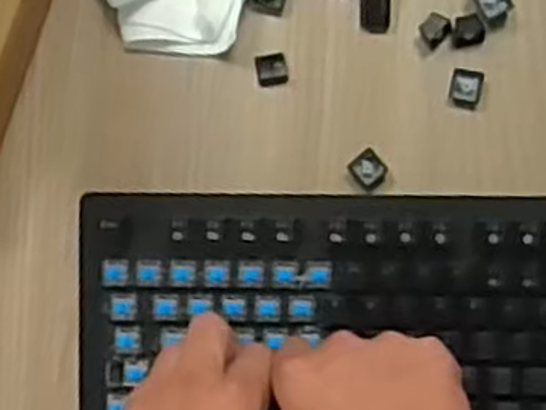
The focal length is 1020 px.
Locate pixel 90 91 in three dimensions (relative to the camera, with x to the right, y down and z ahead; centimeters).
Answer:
(-10.7, -6.7, 60.9)

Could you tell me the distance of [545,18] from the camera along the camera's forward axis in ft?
1.954

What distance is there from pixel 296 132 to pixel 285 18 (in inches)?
2.68

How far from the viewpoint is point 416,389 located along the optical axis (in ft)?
1.574

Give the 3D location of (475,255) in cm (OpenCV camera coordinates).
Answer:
(11.3, 2.8, 56.5)

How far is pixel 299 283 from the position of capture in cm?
58.0

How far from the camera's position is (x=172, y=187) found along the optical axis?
0.607 meters

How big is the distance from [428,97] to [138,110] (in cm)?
17.1

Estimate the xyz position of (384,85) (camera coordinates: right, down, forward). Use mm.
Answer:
(66, -70, 601)

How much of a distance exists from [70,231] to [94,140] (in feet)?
0.180

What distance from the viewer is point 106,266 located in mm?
589

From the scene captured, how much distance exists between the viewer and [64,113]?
0.609 metres

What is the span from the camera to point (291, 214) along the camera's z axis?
1.878 feet

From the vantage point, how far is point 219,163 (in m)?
0.607

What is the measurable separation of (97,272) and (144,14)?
15.2cm

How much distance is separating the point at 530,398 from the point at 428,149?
0.153m

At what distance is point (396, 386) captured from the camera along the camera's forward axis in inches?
18.96

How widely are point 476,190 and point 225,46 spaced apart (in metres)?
0.170
